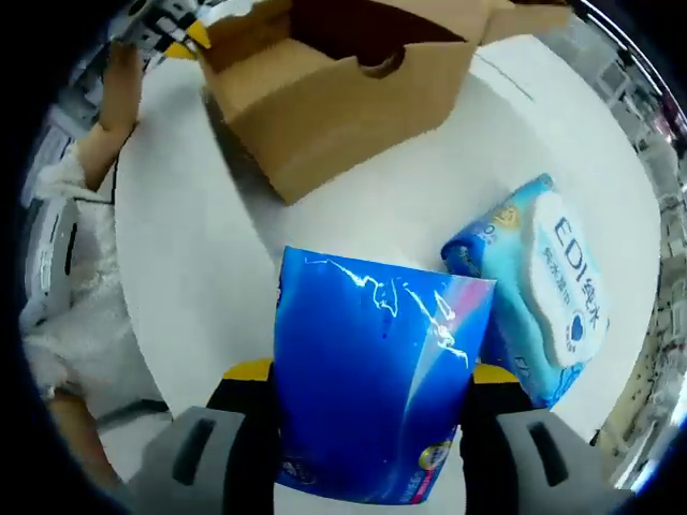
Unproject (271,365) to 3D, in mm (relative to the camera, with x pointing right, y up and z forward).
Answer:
(-42, -48, 91)

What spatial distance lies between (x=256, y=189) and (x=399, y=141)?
11.6 cm

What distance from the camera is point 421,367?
0.07 metres

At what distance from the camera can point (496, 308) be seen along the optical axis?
10.1 cm

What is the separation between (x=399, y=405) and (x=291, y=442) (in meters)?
0.05

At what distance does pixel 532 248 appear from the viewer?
86 millimetres

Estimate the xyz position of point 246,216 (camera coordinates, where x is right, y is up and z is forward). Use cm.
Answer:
(-8.5, 3.4, 14.8)

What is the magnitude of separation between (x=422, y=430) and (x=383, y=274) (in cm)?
6.7

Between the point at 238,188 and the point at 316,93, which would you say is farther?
the point at 238,188

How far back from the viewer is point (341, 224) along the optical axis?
0.15m

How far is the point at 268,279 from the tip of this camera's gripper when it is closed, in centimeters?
8.7

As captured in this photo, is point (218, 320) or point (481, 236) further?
point (218, 320)

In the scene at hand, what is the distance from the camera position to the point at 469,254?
101 mm

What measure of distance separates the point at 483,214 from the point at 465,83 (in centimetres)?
17.0

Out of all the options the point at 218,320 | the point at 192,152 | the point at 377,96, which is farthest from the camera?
the point at 192,152

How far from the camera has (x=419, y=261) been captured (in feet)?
0.47

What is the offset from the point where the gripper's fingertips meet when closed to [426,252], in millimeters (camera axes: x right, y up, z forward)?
(32, 61, 18)

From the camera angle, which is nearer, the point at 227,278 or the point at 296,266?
the point at 296,266

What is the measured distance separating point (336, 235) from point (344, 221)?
0.01 m

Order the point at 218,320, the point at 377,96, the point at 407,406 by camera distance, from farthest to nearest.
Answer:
the point at 218,320
the point at 377,96
the point at 407,406

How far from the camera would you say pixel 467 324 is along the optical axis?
0.08 meters

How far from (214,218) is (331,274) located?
0.13m

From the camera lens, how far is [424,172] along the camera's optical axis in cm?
15.5

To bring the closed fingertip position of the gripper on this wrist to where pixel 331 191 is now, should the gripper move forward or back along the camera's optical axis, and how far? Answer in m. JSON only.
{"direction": "forward", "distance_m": 0.024}

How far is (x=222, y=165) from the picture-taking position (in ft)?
0.51

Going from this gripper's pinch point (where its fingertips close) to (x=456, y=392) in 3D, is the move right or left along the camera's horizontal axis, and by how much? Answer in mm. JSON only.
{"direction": "right", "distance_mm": 27}

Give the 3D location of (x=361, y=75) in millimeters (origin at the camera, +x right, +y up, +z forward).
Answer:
(0, 85, 77)
